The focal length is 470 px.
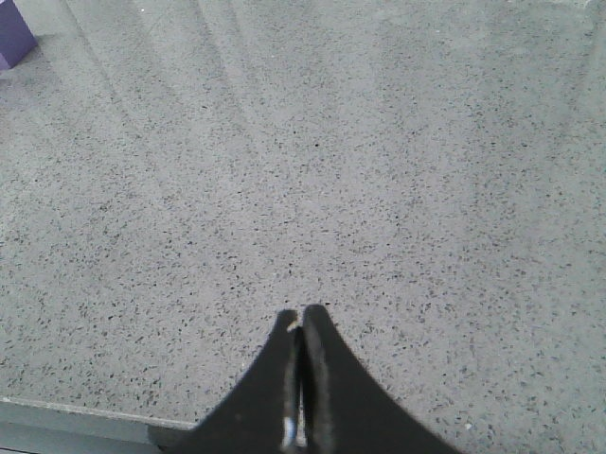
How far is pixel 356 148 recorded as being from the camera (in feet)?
1.172

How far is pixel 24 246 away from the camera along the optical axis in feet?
1.115

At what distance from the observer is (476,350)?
0.235m

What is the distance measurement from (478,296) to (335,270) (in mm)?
81

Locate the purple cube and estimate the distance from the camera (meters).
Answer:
(14,36), 0.549 meters

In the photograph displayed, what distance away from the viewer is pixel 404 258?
28.0 cm

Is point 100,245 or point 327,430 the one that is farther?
point 100,245

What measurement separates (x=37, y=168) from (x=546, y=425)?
1.344 feet

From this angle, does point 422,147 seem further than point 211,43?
No

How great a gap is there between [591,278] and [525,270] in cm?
3.2

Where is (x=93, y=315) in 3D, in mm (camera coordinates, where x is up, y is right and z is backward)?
(-61, -127, -288)

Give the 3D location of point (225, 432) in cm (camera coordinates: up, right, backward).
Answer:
(-3.0, -1.0, -6.5)

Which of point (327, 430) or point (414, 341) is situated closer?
point (327, 430)

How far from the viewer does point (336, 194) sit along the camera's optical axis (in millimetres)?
327

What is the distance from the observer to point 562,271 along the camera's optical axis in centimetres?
25.8

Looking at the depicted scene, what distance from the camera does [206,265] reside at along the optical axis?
30.1 centimetres

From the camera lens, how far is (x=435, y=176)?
0.324 meters

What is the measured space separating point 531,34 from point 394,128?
178 millimetres
